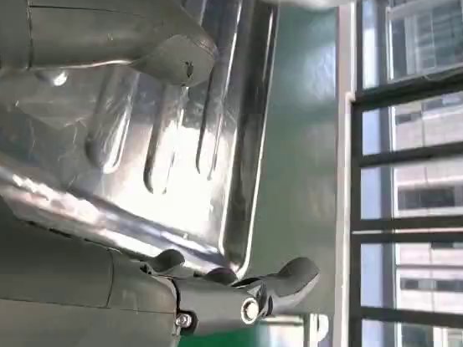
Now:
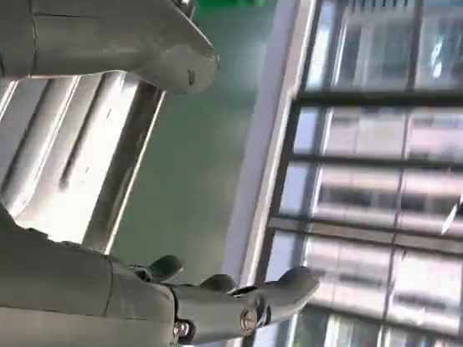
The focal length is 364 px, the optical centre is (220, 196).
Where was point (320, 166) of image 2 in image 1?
[393, 168]
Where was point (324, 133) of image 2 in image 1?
[390, 132]
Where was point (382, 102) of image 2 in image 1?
[446, 85]
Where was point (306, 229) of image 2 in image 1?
[391, 236]
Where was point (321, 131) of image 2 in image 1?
[386, 131]
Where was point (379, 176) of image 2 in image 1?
[459, 166]
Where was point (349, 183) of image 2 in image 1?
[426, 180]
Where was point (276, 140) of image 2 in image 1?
[343, 148]
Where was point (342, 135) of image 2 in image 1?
[408, 130]
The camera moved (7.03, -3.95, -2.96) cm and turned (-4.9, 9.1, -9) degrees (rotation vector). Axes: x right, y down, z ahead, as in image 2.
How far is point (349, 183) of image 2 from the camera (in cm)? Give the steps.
Match in image 1: (426, 180)
Lens distortion: small
With the camera's turn undone = (426, 180) rotated by (4.9, -9.1, 9) degrees = (358, 177)
Shift in x = 358 - 349 = 9 px, too small to triangulate
Depth ≈ 263.6 cm
